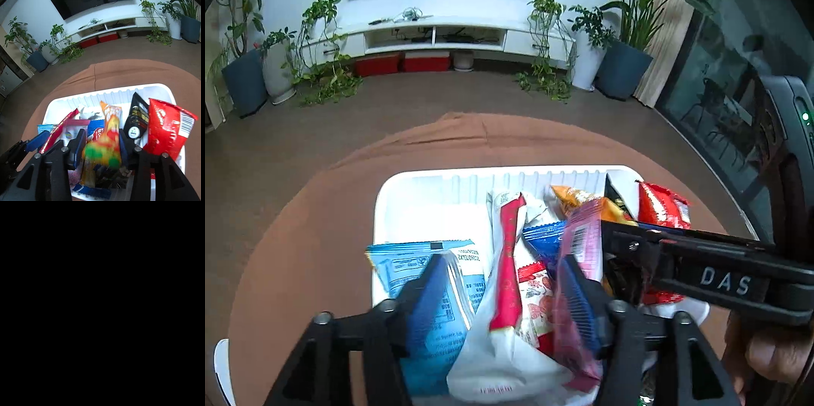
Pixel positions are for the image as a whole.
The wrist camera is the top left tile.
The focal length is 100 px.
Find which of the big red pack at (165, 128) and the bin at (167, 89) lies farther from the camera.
the bin
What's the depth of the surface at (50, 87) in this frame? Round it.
approximately 142 cm
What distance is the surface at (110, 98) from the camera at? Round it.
approximately 18 cm
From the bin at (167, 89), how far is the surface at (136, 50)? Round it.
approximately 131 cm
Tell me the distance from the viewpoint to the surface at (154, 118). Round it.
approximately 10 cm
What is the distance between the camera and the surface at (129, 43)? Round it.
approximately 132 cm
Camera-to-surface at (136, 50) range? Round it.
approximately 116 cm
